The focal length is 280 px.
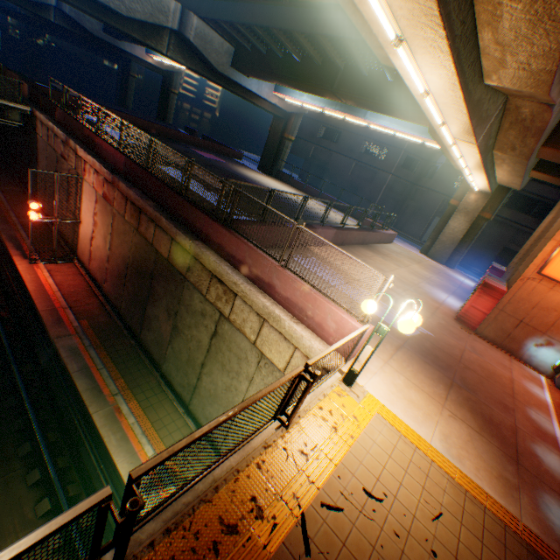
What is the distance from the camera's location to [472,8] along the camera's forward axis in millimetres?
4762

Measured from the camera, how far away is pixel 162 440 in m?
9.54

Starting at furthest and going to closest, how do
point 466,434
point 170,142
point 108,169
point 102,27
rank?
point 102,27
point 170,142
point 108,169
point 466,434

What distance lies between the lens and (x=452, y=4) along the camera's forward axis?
4.30m

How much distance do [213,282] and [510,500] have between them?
8148 millimetres

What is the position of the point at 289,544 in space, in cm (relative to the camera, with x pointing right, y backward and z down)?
(10, -310, 293)

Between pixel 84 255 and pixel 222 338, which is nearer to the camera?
pixel 222 338

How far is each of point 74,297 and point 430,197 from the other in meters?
36.1

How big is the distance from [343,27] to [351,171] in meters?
27.0

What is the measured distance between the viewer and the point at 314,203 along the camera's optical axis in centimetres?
2778

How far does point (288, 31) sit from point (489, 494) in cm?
2072

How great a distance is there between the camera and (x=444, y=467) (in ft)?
15.8

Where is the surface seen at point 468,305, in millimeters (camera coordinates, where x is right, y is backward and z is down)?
(7913, -11750, 1083)

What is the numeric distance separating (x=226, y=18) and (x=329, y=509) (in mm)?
24881

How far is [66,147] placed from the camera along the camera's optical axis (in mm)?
15406

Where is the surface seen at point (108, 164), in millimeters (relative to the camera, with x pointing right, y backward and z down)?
(-7885, -12906, -5304)

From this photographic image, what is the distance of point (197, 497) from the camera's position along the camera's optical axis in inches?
125

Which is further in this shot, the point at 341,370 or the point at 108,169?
the point at 108,169

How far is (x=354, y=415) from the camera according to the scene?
5129mm

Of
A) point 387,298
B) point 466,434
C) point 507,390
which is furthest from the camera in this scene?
point 387,298

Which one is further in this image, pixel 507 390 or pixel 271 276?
pixel 507 390

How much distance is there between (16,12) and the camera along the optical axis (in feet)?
181

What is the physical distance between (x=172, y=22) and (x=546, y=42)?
73.3ft
